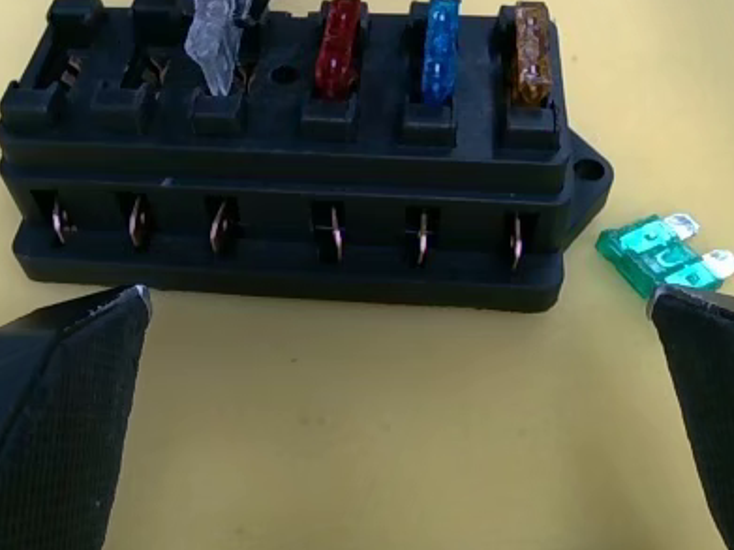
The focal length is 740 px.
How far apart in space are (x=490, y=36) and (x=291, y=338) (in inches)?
2.35

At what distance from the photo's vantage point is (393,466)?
0.355 ft

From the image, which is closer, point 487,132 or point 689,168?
point 487,132

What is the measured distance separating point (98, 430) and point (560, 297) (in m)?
0.08

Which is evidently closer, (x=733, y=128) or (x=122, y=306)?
(x=122, y=306)

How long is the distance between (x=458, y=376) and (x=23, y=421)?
0.07 meters

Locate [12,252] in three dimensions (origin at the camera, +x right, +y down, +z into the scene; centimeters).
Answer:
(-6.0, -0.4, 12.3)

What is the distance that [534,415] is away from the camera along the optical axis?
4.44 inches

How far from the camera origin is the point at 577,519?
0.10 meters

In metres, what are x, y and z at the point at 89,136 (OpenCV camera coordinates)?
(-0.043, -0.021, 0.110)

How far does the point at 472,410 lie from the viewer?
4.48 inches

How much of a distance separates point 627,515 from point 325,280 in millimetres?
55

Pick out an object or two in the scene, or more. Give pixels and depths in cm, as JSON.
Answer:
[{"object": "fuse box", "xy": [295, 179], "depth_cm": 11.2}]

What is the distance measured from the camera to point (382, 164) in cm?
10.8

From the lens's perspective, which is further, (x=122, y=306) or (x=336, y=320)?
(x=336, y=320)

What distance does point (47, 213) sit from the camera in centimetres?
12.1

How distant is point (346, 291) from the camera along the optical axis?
12.3 centimetres

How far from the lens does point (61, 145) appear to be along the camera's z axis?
0.11 m
